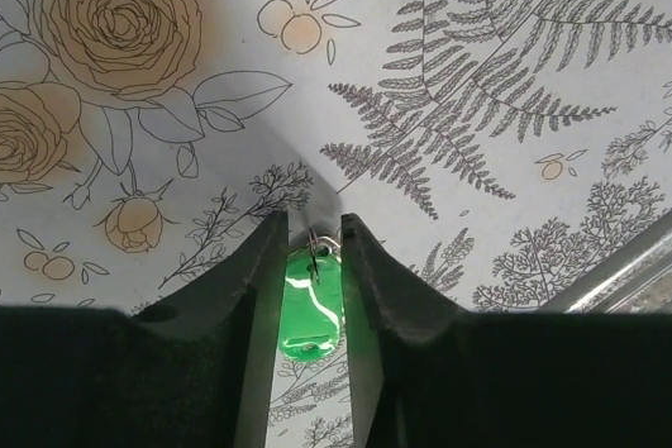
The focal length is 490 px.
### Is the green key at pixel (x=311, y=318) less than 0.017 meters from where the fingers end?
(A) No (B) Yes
(A) No

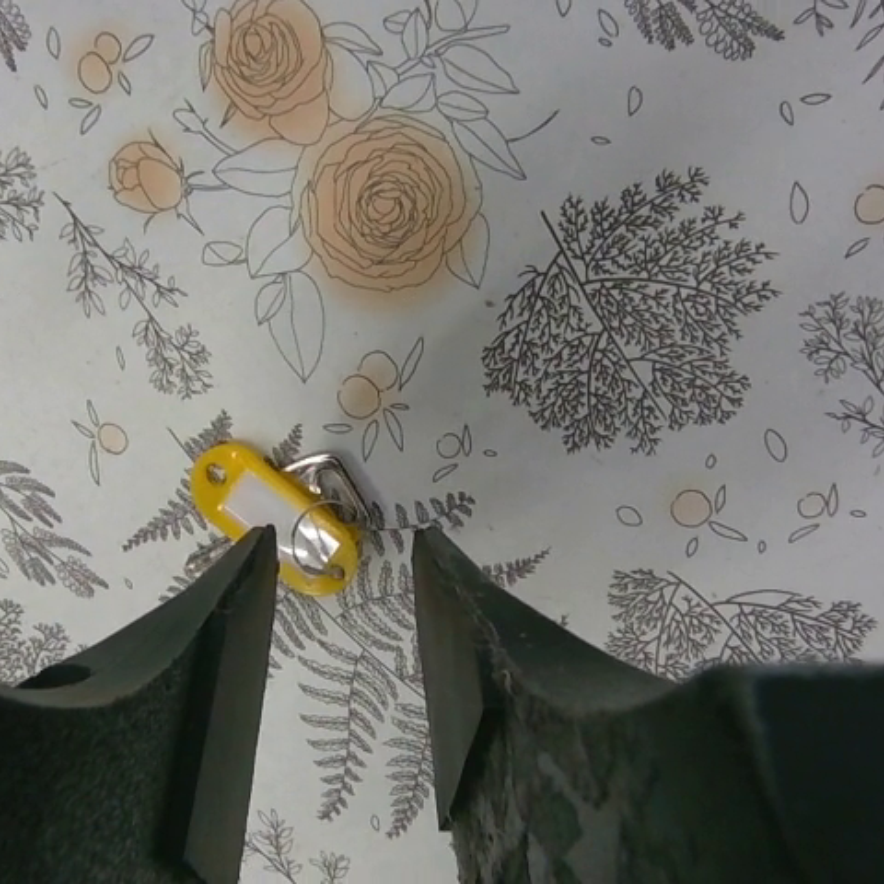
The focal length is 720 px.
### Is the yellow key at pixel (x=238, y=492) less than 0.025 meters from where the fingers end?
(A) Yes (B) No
(B) No

